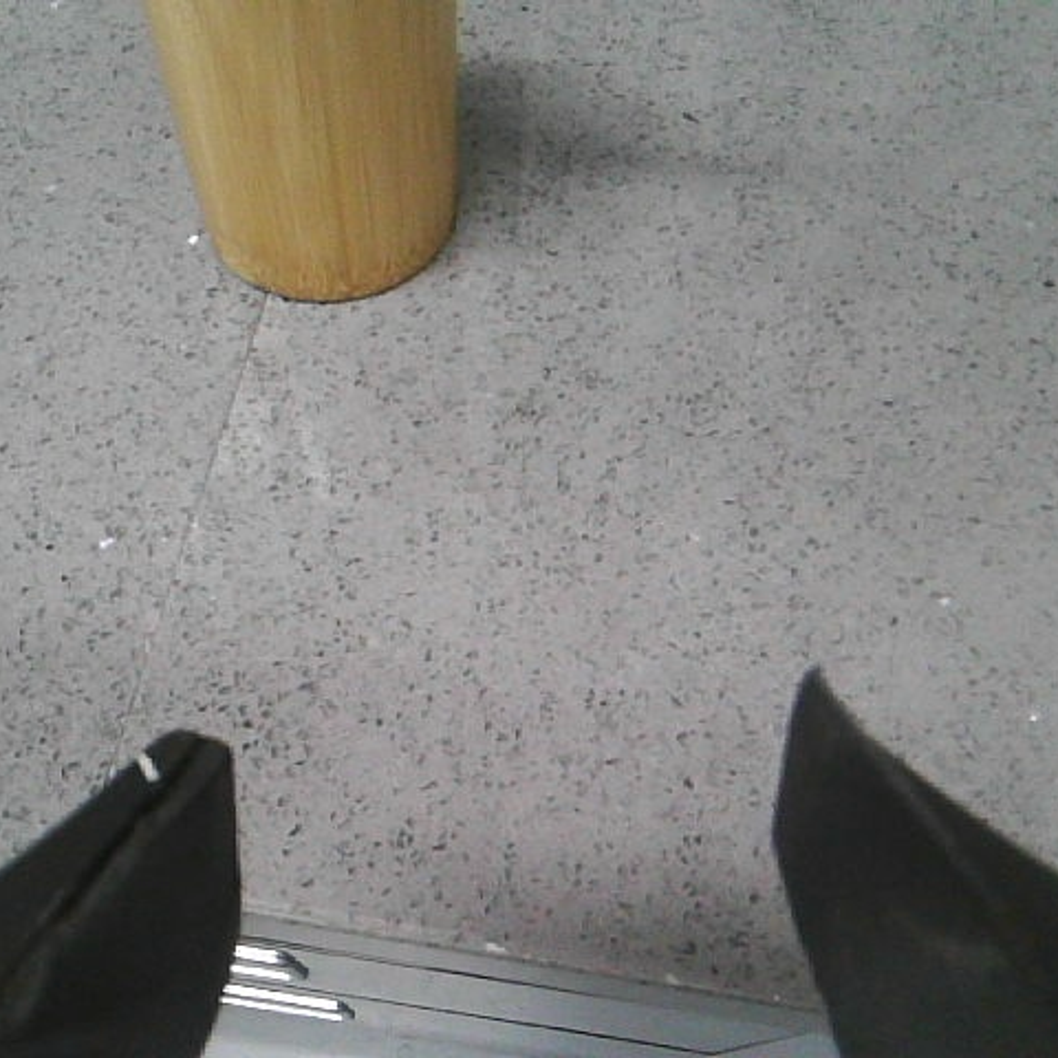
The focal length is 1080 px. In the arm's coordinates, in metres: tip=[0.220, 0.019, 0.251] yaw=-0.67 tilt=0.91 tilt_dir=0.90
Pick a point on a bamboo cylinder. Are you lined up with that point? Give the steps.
Bamboo cylinder: pixel (314, 104)
Where the gripper would land if lowered vertically: (513, 992)
Offset right in the picture ≈ -0.043 m
Offset up in the picture ≈ 0.192 m
Picture right, in the arm's axes = (cos(yaw), sin(yaw)) = (cos(-0.67), sin(-0.67)) = (0.784, -0.621)
Picture up, in the arm's axes = (-sin(yaw), cos(yaw)) = (0.621, 0.784)
Move = offset right * picture right + offset up * picture up = -0.043 * (0.784, -0.621) + 0.192 * (0.621, 0.784) = (0.086, 0.177) m
New position = tip + move = (0.220, 0.019) + (0.086, 0.177) = (0.306, 0.196) m
Length of the move = sqrt(0.086^2 + 0.177^2) = 0.197 m
Lined up (within 0.02 m)? 0.197 >= 0.02, so no
